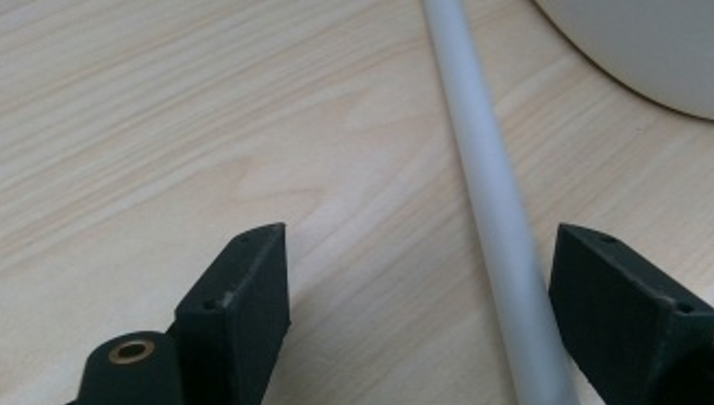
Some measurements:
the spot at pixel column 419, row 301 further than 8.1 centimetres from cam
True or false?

true

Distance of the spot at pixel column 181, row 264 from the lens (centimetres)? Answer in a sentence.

The spot at pixel column 181, row 264 appears at a camera distance of 11.8 centimetres.

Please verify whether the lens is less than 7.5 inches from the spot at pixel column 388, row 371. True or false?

true

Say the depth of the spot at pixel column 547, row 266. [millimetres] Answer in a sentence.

In this image, the depth of the spot at pixel column 547, row 266 is roughly 98 millimetres.

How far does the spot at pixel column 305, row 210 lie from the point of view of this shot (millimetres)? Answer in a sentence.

In this image, the depth of the spot at pixel column 305, row 210 is roughly 125 millimetres.

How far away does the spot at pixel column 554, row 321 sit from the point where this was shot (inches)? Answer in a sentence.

Seen from the camera, the spot at pixel column 554, row 321 lies at a depth of 3.5 inches.

